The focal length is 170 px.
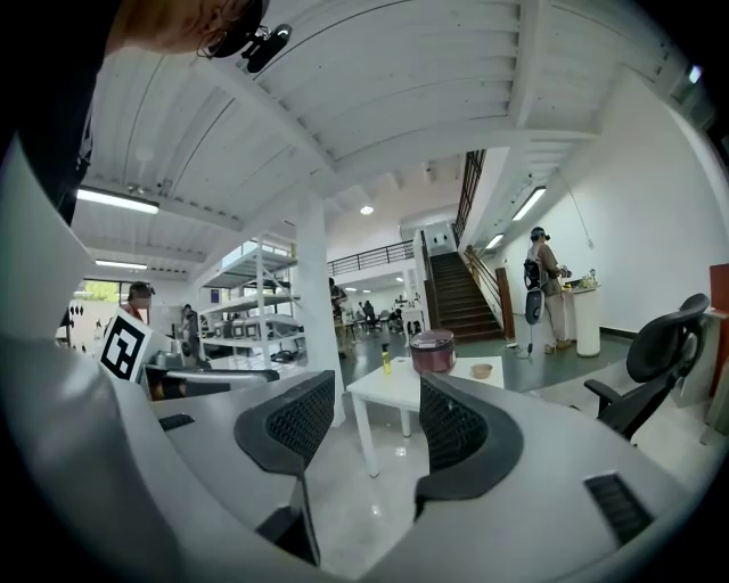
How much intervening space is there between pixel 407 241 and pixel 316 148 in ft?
21.080

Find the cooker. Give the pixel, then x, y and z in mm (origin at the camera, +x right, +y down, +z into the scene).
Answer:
(433, 351), at (308, 312, 821)

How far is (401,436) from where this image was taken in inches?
51.37

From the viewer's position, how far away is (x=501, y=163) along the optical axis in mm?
1512

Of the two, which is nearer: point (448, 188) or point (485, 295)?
point (485, 295)

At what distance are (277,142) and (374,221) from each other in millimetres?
7093

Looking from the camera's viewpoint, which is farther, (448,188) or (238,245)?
(448,188)

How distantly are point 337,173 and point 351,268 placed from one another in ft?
21.804

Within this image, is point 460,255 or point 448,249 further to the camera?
point 448,249

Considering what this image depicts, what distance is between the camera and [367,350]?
12.249 ft

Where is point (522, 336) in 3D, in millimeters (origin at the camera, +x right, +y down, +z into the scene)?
(2650, 826, 2431)

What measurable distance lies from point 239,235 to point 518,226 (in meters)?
5.994

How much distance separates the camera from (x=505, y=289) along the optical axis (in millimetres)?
2601

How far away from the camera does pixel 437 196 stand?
6.900 meters

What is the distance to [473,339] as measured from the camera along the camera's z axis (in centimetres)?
290.6

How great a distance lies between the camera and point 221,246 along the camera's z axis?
274.4cm

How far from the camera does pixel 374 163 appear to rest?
1.566 m

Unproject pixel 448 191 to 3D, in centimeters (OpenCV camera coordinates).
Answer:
(334.9, -437.9, 669.6)

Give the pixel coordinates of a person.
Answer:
(538, 285)
